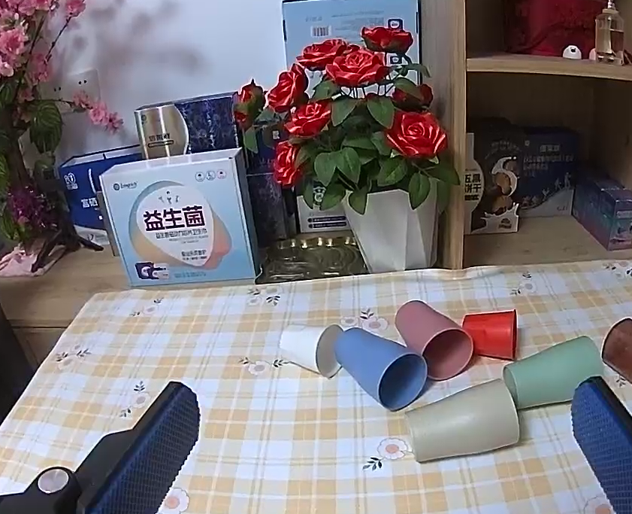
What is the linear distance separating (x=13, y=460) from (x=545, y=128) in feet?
3.820

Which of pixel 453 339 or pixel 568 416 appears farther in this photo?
pixel 453 339

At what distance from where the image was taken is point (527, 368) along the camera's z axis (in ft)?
1.514

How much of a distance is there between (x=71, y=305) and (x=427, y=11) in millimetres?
903

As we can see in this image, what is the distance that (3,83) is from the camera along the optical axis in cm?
82.5

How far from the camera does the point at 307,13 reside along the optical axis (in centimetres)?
83.7

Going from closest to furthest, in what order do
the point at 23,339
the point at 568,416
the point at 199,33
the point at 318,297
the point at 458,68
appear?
the point at 568,416, the point at 458,68, the point at 318,297, the point at 23,339, the point at 199,33

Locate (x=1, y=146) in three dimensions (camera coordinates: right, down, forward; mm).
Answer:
(-779, -257, 916)

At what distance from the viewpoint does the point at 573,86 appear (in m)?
0.895

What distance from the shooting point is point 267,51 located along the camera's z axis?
958 mm

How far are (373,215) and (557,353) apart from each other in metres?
0.364

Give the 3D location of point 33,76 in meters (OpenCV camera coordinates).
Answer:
(-0.666, -0.401, 0.864)

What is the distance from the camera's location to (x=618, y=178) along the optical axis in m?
0.842

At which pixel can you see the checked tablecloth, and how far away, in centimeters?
(309, 502), 41.1 centimeters

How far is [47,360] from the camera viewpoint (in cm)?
65.5

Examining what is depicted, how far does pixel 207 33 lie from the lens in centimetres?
94.8

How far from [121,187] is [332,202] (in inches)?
16.14

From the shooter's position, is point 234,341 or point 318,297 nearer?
point 234,341
